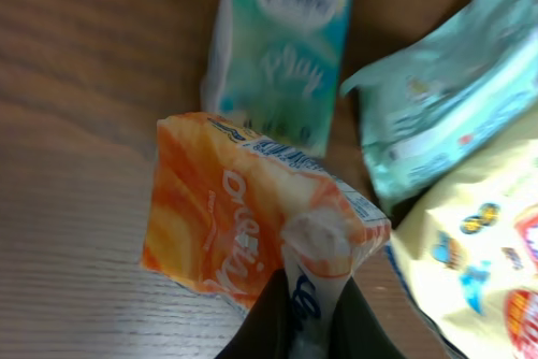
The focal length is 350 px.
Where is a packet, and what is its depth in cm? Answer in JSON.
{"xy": [270, 84], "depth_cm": 13.5}
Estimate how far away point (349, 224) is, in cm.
7.2
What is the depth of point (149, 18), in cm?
15.1
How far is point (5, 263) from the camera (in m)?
0.145
